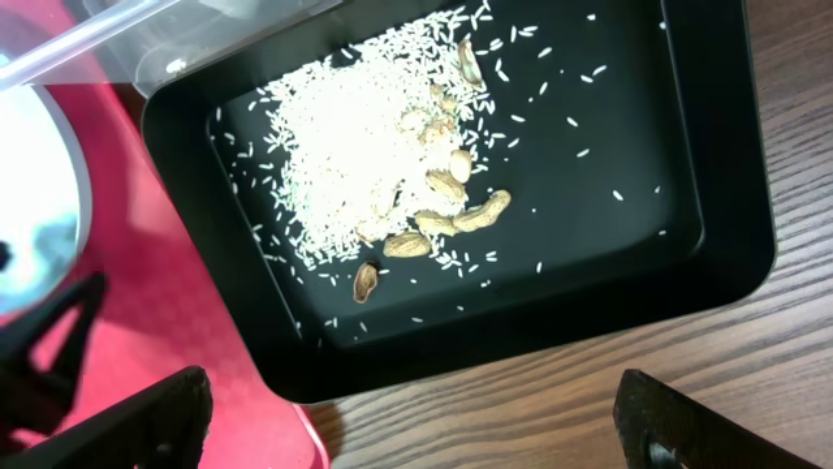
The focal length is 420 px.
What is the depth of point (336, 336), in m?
0.272
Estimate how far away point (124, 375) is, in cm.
30.0
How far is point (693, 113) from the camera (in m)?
0.206
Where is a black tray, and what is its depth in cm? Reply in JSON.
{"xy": [651, 158], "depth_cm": 21.9}
